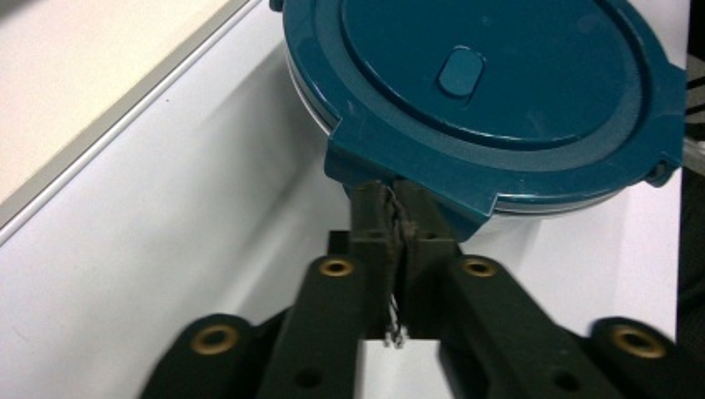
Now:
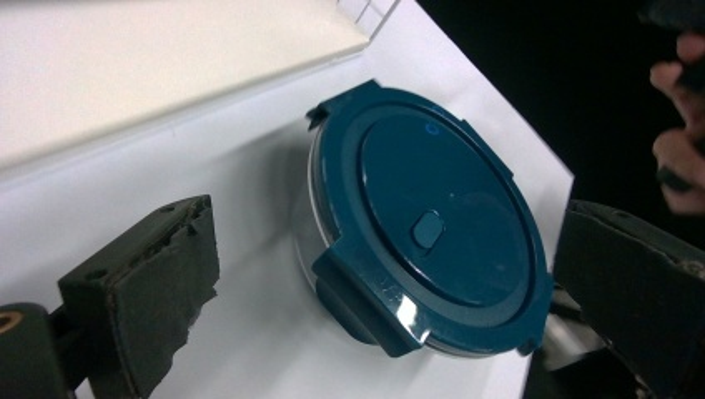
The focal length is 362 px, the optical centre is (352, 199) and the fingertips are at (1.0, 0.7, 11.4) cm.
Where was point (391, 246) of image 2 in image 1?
[413, 111]
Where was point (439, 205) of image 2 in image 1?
[470, 36]
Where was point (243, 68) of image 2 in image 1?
[209, 1]
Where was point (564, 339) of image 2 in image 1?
out of view
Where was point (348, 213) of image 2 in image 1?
[342, 92]
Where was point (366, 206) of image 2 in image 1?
[366, 74]
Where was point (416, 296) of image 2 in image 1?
[467, 159]
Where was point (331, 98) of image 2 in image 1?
out of view
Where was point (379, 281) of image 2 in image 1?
[405, 157]
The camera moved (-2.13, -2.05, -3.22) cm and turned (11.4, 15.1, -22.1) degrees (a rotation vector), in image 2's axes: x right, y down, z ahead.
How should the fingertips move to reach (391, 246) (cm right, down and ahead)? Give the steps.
In image 1: (413, 111)
Lens distortion: small
Without the rotation = (413, 111) rotated by (-11.4, -15.1, 22.1) degrees = (333, 194)
Disparity in x = 333 − 391 = -58 px
Pixels from centre = 333 − 352 = -19 px
Depth = (focal length × move right − pixels from centre × move ahead) ÷ disparity = (362 × (-2.13) − (-19) × (-3.22)) ÷ (-58) = (-771.06 − 61.18) ÷ (-58) = -832.24 ÷ (-58) = 14.3 cm
Right of the camera = (x − centre x) × depth ÷ focal length = (391 − 352) × 14.3 ÷ 362 = 1.5 cm
Down from the camera = (y − centre y) × depth ÷ focal length = (246 − 199) × 14.3 ÷ 362 = 1.9 cm
Offset = (right, down, depth) − fingertips = (1.5, 1.9, 14.3) − (1.0, 0.7, 11.4) = (0.5, 1.2, 2.9) cm
If I closed now, would that point be between the fingertips? no
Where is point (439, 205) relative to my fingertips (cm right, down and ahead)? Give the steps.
In image 1: (470, 36)
Lens distortion: small
Without the rotation = (470, 36) rotated by (-11.4, -15.1, 22.1) degrees = (402, 154)
Disparity in y = 154 − 205 = -51 px
Pixels from centre = 154 − 199 = -45 px
Depth = (focal length × move down − pixels from centre × move ahead) ÷ disparity = (362 × (-2.05) − (-45) × (-3.22)) ÷ (-51) = (-742.1 − 144.9) ÷ (-51) = -887 ÷ (-51) = 17.4 cm
Right of the camera = (x − centre x) × depth ÷ focal length = (439 − 352) × 17.4 ÷ 362 = 4.2 cm
Down from the camera = (y − centre y) × depth ÷ focal length = (205 − 199) × 17.4 ÷ 362 = 0.3 cm
Offset = (right, down, depth) − fingertips = (4.2, 0.3, 17.4) − (1.0, 0.7, 11.4) = (3.2, -0.4, 6.0) cm
If I closed now, would that point be between the fingertips? no
